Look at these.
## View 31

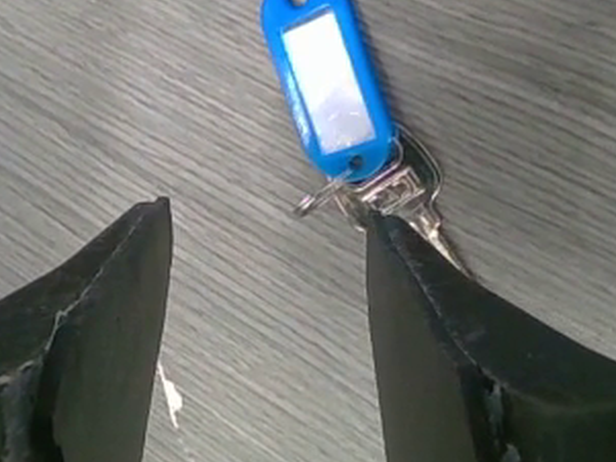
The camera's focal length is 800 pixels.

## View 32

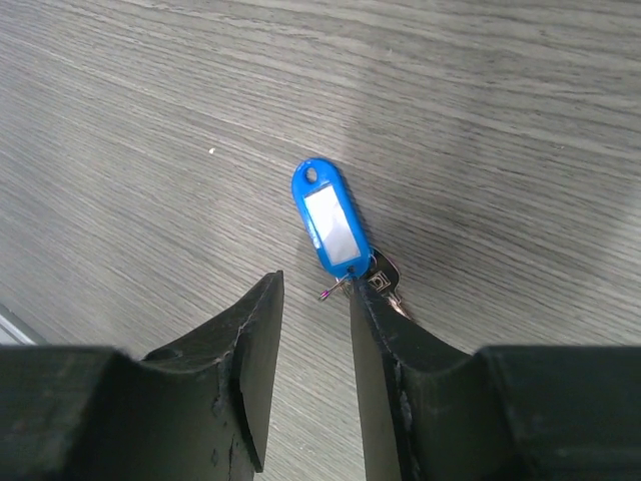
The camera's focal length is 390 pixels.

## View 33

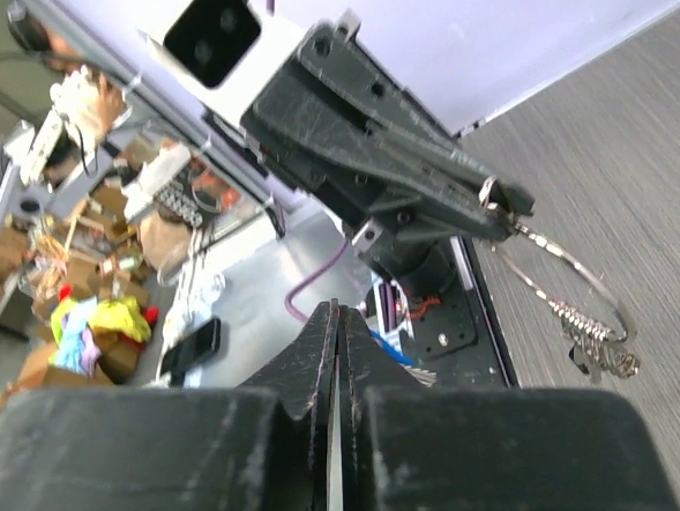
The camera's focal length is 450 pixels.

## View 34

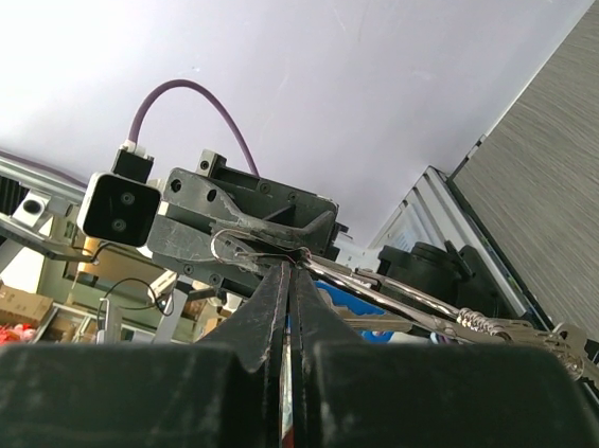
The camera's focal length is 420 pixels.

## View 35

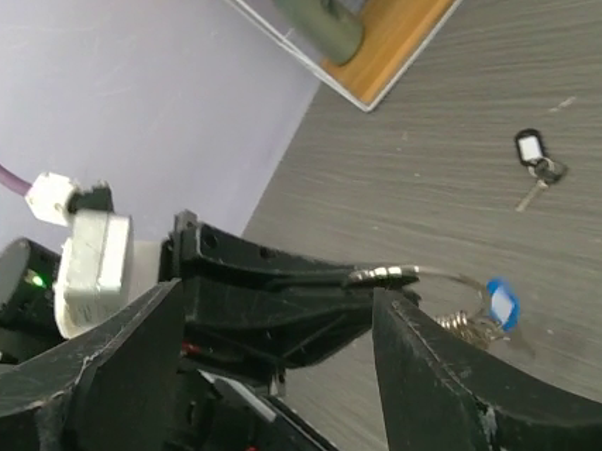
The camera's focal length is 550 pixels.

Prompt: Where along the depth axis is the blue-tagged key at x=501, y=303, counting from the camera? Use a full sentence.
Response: The camera depth at the blue-tagged key at x=501, y=303 is 0.426 meters.

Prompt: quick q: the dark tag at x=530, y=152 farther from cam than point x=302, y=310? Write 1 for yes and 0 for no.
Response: 1

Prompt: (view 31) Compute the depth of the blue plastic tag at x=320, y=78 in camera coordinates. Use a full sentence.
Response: The camera is separated from the blue plastic tag at x=320, y=78 by 0.171 meters.

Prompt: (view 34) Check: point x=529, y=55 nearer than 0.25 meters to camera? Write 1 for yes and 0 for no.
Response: 0

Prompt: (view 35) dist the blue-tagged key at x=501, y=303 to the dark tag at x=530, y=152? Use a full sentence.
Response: The blue-tagged key at x=501, y=303 and the dark tag at x=530, y=152 sit about 0.151 meters from each other.

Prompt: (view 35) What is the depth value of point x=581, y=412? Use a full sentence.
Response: Point x=581, y=412 has a depth from the camera of 0.068 meters.

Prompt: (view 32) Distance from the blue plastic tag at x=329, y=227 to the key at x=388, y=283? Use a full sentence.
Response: A string stretched from the key at x=388, y=283 to the blue plastic tag at x=329, y=227 would measure 0.030 meters.

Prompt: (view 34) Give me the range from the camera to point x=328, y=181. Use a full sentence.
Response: The camera depth at point x=328, y=181 is 0.723 meters.

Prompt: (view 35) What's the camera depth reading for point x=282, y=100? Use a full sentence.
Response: The distance from the camera to point x=282, y=100 comes out to 0.910 meters.

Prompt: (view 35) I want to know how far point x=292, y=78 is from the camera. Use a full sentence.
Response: The distance from the camera to point x=292, y=78 comes out to 0.912 meters.

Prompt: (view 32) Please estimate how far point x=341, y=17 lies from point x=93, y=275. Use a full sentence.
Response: Point x=93, y=275 lies at a distance from point x=341, y=17 of about 0.223 meters.

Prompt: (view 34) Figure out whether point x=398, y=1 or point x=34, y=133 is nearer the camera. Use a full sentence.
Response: In the depth comparison of point x=34, y=133 and point x=398, y=1, the closer one is point x=398, y=1.

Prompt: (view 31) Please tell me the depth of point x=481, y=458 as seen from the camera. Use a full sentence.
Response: The distance from the camera to point x=481, y=458 is 0.071 meters.

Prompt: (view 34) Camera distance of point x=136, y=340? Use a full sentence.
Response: From the lens, point x=136, y=340 is about 0.698 meters away.

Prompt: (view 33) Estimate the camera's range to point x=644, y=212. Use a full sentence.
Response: Point x=644, y=212 lies at roughly 0.436 meters from the camera.

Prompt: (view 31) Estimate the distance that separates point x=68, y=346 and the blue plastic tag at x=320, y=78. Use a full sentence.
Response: The actual distance between point x=68, y=346 and the blue plastic tag at x=320, y=78 is close to 0.100 meters.

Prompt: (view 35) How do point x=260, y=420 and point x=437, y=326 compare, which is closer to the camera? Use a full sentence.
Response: Point x=260, y=420 and point x=437, y=326 differ in depth, and the closer of them is point x=437, y=326.

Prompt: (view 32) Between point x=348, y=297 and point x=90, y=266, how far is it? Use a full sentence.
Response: In the real scene, point x=90, y=266 and point x=348, y=297 are separated by 0.188 meters, point to point.

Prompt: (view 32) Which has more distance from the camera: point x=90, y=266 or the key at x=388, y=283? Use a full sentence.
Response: Checking the key at x=388, y=283 against point x=90, y=266, the farther from the camera turns out to be point x=90, y=266.

